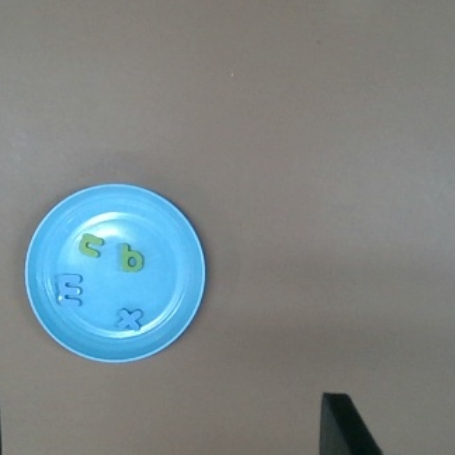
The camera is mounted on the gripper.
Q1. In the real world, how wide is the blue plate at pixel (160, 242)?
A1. My estimate is 201 mm.

